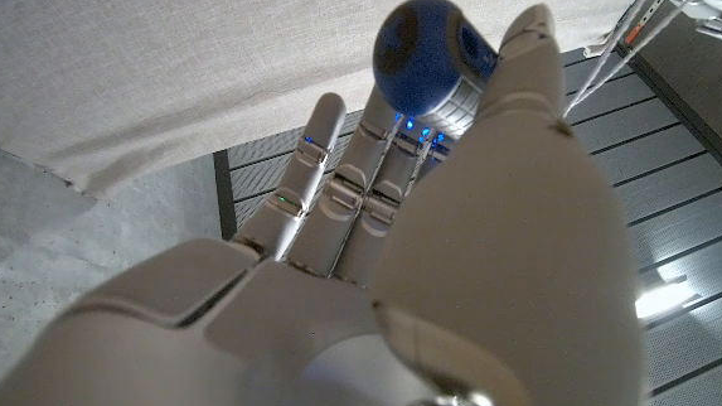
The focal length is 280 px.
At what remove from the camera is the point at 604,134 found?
1.38 metres

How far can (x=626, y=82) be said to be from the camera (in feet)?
4.82

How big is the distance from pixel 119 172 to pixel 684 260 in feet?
6.95

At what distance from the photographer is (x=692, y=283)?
116.4 cm

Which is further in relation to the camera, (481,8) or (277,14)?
(481,8)

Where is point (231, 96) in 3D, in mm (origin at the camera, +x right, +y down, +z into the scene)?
(-282, -214, 626)

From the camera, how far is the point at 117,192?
2.747ft

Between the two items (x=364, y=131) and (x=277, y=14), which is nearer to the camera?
(x=364, y=131)

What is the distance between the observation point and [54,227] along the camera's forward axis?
64.5 cm

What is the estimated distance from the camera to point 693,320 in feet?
3.66

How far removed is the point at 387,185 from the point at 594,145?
1.72 m

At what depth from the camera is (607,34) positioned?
2.639 ft

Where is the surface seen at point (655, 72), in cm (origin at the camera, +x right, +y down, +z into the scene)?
(157.4, -64.2, 145.1)

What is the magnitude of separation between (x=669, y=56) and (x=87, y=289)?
250.3cm

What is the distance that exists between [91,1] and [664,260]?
6.516 ft

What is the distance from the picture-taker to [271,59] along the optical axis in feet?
1.93

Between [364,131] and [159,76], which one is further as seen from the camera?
[159,76]

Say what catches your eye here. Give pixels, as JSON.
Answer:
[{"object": "blue-handled screwdriver", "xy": [429, 53]}]
